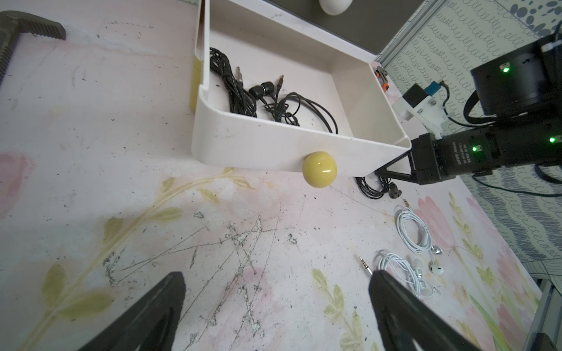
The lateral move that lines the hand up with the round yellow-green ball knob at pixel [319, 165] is 3.3 centimetres to the right.
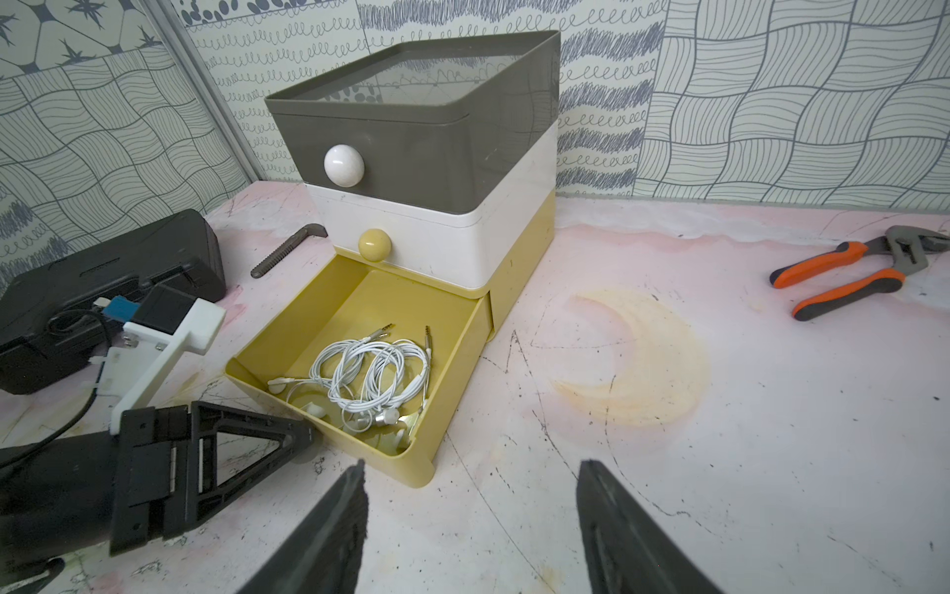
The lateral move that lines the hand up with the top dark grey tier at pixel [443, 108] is 1.8 centimetres to the left.
